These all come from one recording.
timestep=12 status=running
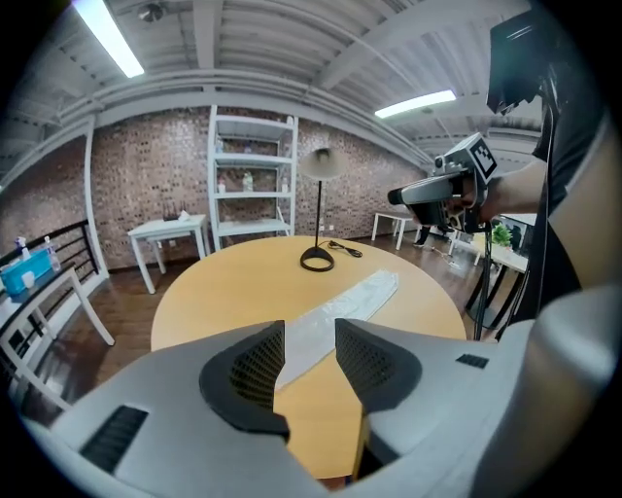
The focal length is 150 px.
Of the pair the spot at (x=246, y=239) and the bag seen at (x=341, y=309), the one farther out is the spot at (x=246, y=239).
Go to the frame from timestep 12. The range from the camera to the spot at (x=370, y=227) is 3.6 m.
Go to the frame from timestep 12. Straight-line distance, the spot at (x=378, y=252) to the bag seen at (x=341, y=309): 0.5 m.
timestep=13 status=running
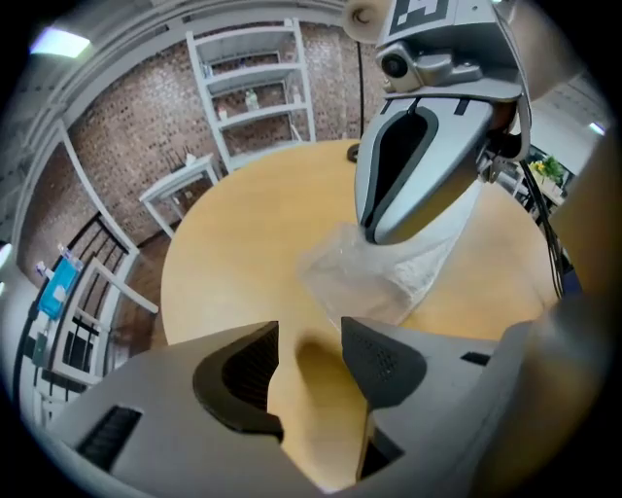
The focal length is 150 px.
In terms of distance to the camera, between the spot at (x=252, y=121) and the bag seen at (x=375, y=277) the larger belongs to the spot at (x=252, y=121).
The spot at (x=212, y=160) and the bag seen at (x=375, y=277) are 1.7 m apart.
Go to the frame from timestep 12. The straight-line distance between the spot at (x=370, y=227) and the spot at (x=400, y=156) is 2.4 m.
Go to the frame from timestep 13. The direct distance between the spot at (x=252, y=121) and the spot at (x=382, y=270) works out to 2.2 m.
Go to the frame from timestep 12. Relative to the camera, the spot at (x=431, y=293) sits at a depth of 0.4 m.
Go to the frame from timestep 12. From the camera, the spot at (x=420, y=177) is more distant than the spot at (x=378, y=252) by 3.6 m.
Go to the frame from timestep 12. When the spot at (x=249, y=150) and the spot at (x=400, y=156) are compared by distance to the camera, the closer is the spot at (x=249, y=150).
